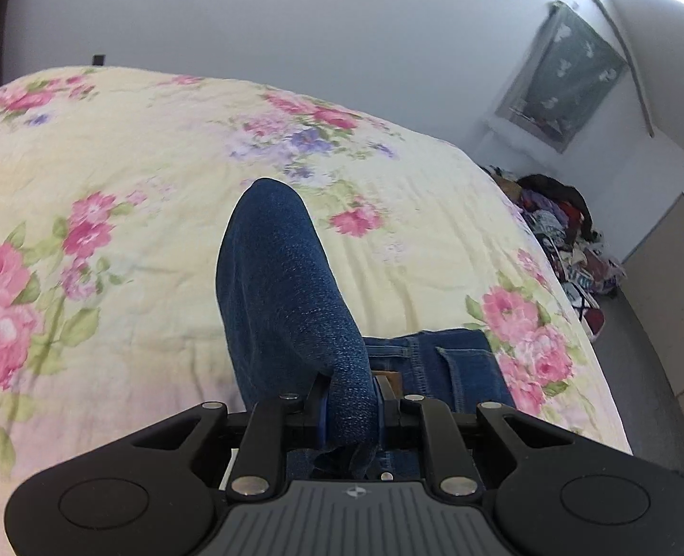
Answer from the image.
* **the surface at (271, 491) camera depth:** 57 mm
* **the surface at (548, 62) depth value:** 1874 mm
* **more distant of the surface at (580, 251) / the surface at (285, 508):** The surface at (580, 251)
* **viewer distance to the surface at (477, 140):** 2365 mm
